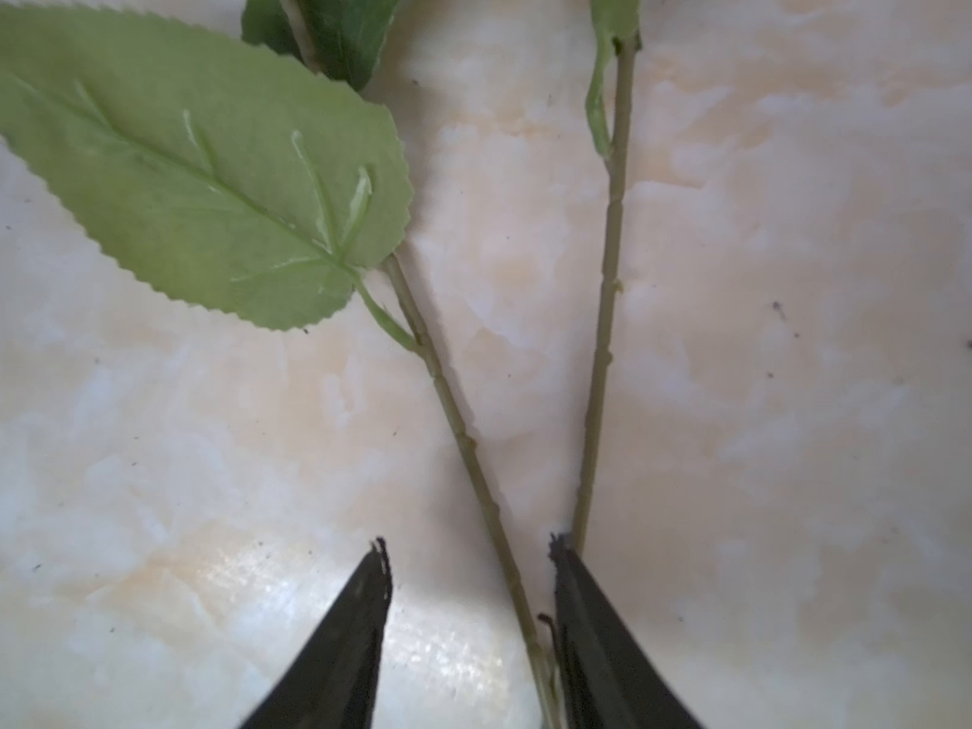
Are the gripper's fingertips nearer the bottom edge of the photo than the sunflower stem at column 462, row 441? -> yes
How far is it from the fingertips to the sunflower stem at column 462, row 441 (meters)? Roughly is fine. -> 0.03
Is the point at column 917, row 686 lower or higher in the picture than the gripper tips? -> lower
